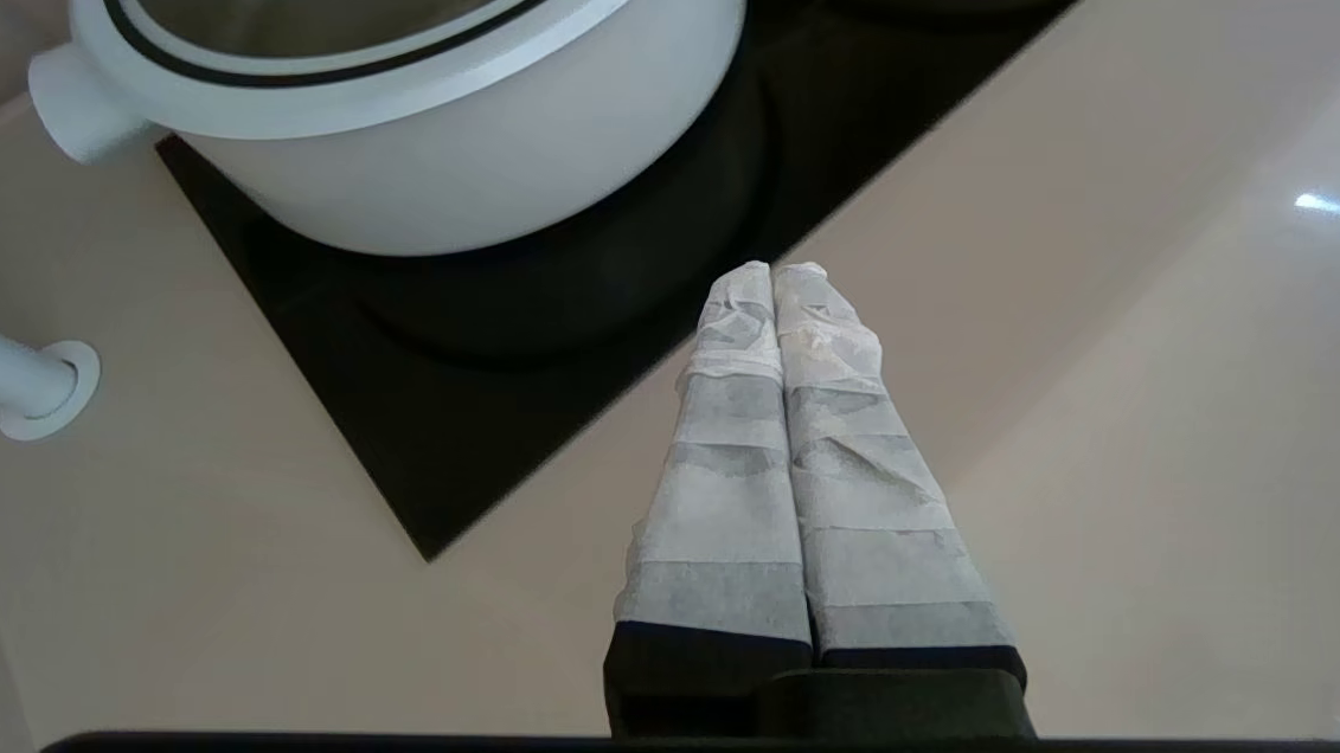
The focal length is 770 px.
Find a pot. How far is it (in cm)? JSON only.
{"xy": [429, 64], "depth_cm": 29.9}
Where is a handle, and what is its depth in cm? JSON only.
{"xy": [93, 127], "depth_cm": 37.0}
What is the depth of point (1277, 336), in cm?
33.8
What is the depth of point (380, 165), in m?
0.33
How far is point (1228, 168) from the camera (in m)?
0.38
